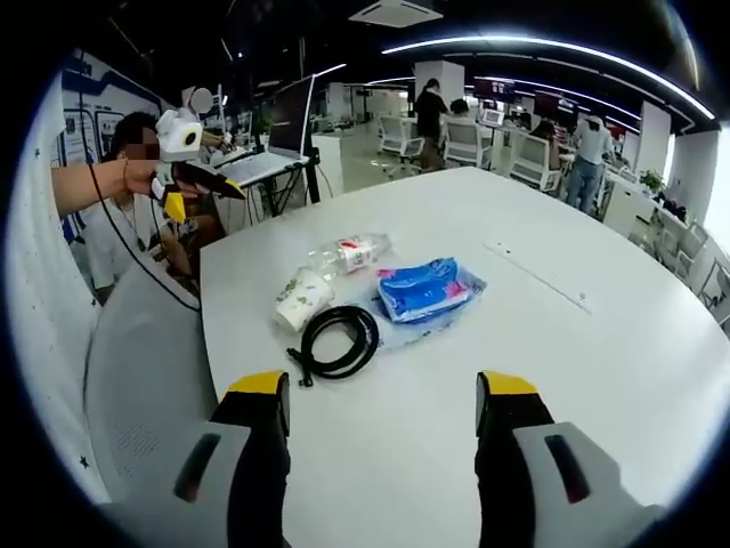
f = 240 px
Pixel (553, 360) and pixel (553, 146): which is further from the camera?
Pixel (553, 146).
I'd like the distance from the camera to pixel (437, 67). (in metres)
4.124 metres.
If I drew a straight line from pixel (553, 146) to pixel (405, 467), how long would it be? (in metres)
2.939 metres.
How far is pixel (553, 360) located from pixel (262, 260)? (in metres)
0.571 metres.
Which is the far one, pixel (262, 260) or pixel (357, 198)?
Pixel (357, 198).
I'd like the distance from the camera to pixel (405, 467). (in metres)
0.184 metres.
Would you say pixel (507, 271) sits under 1 metre away from the camera?
Yep.
